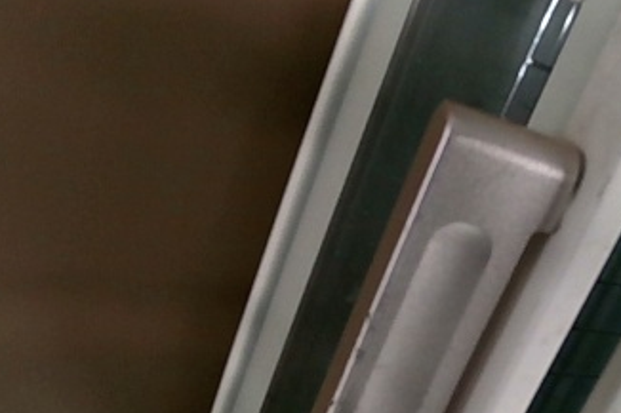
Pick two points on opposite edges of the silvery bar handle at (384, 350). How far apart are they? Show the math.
Physical span ≈ 2.4 cm
Endpoints: (343, 333), (459, 383)
Span in the image = √((459 - 343)² + (383 - 333)²) = 126 px
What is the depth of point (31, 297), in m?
0.288
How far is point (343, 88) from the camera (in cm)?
27.0
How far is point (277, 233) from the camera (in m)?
0.295
